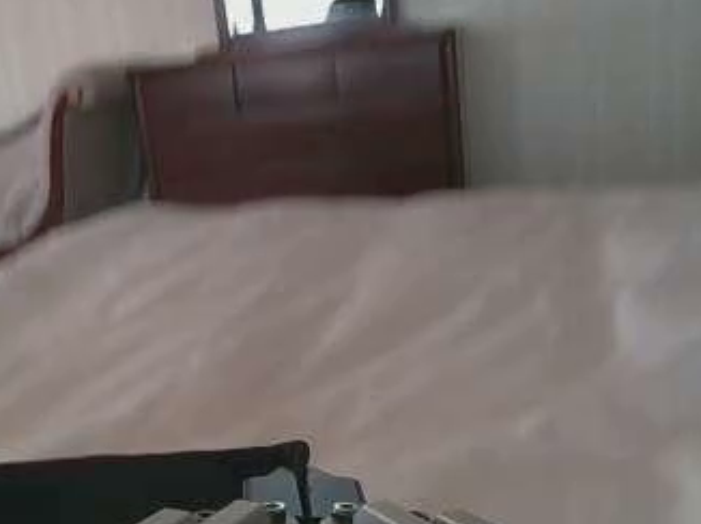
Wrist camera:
From the camera's viewpoint, the farther of point (x=639, y=71) and point (x=596, y=248) is point (x=639, y=71).
The distance from the camera to point (x=274, y=357) comes out to 75.8 cm.
Comparing point (x=579, y=241) with point (x=37, y=217), the object at greater depth is point (x=37, y=217).
The distance from the camera to point (x=368, y=327) comes out to 82.1 cm.
From the viewpoint of this photo, point (x=654, y=140) is 319.4 cm away.
The distance separating point (x=579, y=241) and point (x=274, y=357) is roughly 46.7 cm.
